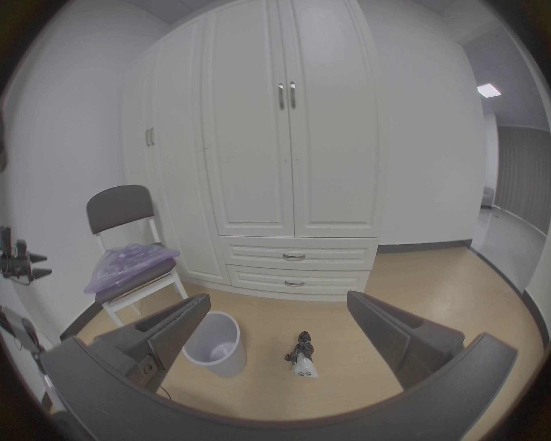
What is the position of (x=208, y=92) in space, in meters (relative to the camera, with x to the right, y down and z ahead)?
(-0.308, -0.586, 0.510)

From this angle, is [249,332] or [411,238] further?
[411,238]

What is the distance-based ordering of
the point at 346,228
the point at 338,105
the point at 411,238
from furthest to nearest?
the point at 411,238
the point at 346,228
the point at 338,105

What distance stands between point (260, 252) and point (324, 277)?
35.9cm

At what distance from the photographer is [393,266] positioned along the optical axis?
1.000 meters

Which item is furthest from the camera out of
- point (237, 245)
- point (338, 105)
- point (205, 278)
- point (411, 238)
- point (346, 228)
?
point (411, 238)

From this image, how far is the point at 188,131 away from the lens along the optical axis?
59.3 cm

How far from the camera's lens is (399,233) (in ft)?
3.573

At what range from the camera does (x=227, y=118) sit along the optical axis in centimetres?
54.6

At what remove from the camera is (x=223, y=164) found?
62.4 cm

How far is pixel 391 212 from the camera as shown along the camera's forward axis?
1.047 metres

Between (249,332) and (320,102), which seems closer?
(320,102)

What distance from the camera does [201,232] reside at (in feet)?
2.574

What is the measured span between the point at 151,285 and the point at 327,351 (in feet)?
2.684

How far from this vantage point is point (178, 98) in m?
0.536

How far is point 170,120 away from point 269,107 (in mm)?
543

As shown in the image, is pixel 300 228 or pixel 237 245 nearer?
pixel 300 228

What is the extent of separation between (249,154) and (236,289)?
2.629 feet

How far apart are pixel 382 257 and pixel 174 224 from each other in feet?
5.421

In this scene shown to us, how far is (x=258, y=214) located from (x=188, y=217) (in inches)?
16.94

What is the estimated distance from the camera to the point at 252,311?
2.592ft

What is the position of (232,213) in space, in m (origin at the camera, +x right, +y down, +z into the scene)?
(-0.210, -0.036, 0.703)

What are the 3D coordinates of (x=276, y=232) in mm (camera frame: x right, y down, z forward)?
(4, 55, 692)
